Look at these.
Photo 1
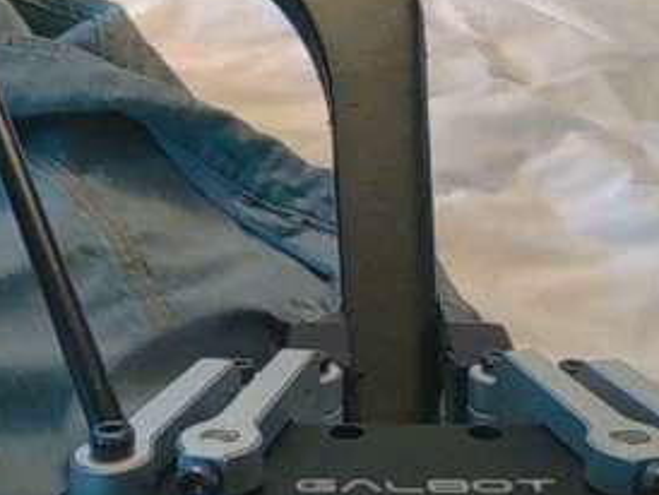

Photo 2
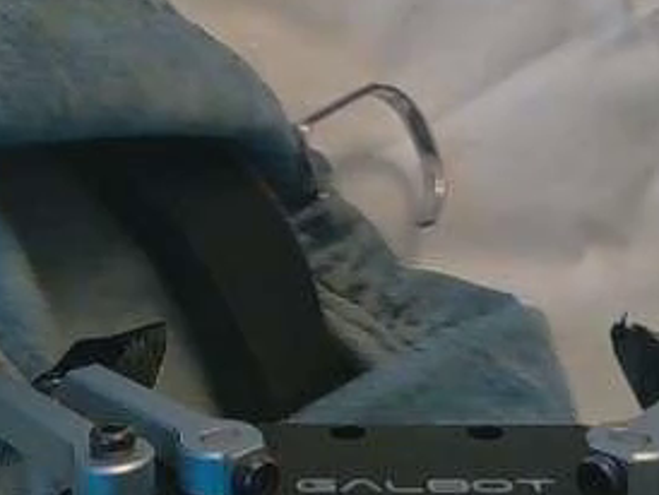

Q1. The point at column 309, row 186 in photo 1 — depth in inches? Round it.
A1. 22 in

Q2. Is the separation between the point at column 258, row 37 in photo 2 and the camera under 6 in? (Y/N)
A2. N

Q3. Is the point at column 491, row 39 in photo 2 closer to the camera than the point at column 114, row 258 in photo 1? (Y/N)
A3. Y

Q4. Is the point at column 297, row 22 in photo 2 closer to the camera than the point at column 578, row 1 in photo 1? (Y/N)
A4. Y

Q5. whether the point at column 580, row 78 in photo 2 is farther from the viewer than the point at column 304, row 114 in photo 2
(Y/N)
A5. Y

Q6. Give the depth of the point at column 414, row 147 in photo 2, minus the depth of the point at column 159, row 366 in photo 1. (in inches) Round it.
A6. -3 in

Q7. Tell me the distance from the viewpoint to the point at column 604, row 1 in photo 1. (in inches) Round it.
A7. 38 in

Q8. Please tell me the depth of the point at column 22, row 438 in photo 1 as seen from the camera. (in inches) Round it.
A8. 15 in

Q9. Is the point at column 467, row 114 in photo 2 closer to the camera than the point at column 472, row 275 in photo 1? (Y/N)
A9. Y

